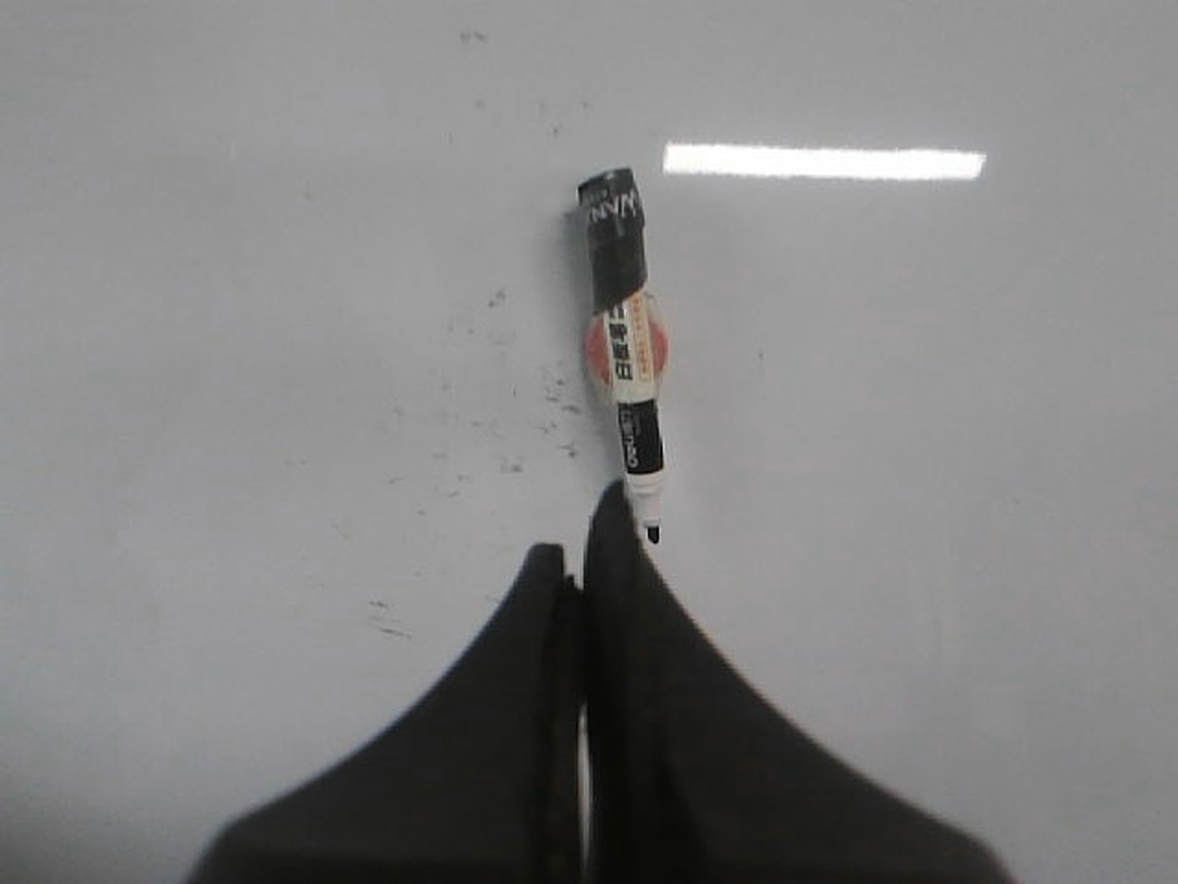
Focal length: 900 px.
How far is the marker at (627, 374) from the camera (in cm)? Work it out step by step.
Real size ≈ 12.3 cm
Edges: (618, 170), (634, 508)
Size in pixels = √((634 - 618)² + (508 - 170)²) = 338 px
Depth = focal length · real size / size in pixels = 900 · 12.3 / 338 = 32.8 cm
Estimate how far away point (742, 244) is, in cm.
33.3
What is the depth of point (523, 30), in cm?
31.5
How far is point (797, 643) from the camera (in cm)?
37.2
